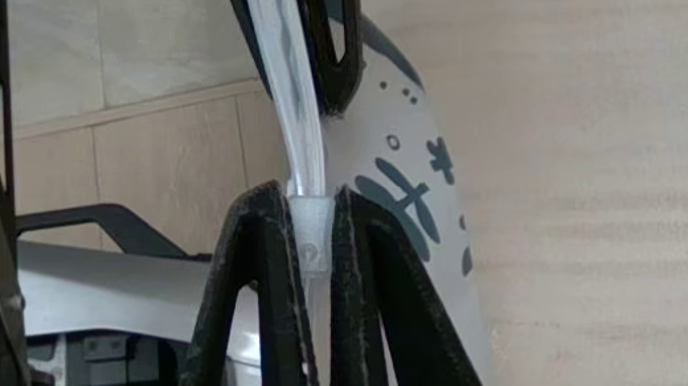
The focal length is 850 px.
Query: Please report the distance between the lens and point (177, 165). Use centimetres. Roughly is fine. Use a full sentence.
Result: The estimated depth of point (177, 165) from the camera is 117 centimetres.
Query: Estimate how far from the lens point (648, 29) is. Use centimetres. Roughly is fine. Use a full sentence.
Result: In this image, the depth of point (648, 29) is roughly 28 centimetres.
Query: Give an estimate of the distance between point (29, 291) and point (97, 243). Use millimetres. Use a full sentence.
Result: Taking depth into account, point (29, 291) and point (97, 243) are 88 millimetres apart.
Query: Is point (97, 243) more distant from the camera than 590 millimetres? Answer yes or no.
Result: yes
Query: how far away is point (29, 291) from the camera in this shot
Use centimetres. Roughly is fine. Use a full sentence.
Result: Point (29, 291) is at a depth of 84 centimetres.
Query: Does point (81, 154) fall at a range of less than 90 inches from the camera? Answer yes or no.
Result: yes
